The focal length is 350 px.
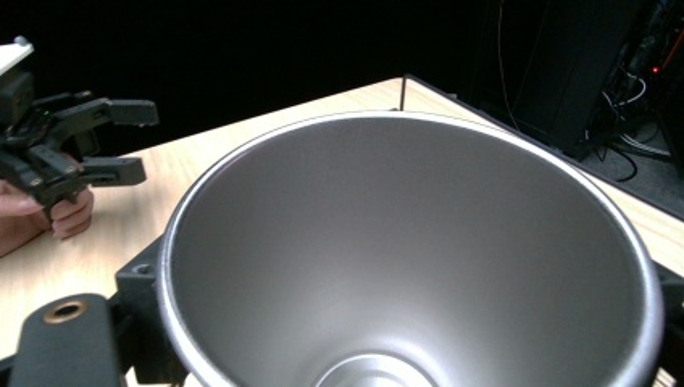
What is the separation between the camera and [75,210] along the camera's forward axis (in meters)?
0.339

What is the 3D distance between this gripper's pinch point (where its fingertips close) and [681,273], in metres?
0.336

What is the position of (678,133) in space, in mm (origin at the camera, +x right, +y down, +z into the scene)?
(1328, -238, 1375)

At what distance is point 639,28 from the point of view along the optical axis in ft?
4.423

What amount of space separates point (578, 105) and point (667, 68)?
551mm

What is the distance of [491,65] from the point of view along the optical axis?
58.95 inches

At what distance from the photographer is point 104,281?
310mm

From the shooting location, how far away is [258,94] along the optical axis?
1.001 meters

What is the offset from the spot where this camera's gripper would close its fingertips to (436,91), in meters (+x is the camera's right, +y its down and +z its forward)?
(0.158, -0.186, 0.504)

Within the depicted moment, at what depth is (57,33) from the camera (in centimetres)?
69.5

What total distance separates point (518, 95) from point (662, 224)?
54.67 inches

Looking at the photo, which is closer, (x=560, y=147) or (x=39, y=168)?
(x=39, y=168)

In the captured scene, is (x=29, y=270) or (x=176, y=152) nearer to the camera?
(x=29, y=270)

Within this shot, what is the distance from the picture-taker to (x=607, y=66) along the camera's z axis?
1.268m

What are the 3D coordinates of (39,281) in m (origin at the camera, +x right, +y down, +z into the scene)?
(-0.271, 0.079, 0.312)

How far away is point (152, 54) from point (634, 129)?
1992 millimetres

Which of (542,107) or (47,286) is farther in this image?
(542,107)

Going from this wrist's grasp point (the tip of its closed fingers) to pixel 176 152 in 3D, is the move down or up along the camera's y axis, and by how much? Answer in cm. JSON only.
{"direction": "up", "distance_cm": 6.2}

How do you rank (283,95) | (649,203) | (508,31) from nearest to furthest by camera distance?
(649,203) → (283,95) → (508,31)

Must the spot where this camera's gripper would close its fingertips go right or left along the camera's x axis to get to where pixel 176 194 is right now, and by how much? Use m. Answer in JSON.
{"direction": "left", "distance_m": 0.198}

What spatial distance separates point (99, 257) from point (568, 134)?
166.4cm

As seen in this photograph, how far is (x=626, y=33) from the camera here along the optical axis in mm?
1188

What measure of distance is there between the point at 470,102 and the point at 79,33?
1.412m

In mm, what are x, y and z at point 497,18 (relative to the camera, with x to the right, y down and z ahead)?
(615, -689, 1371)

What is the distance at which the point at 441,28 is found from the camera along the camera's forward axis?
1.297 metres

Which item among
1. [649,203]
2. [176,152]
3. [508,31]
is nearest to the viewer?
[649,203]

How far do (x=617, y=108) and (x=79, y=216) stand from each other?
1891mm
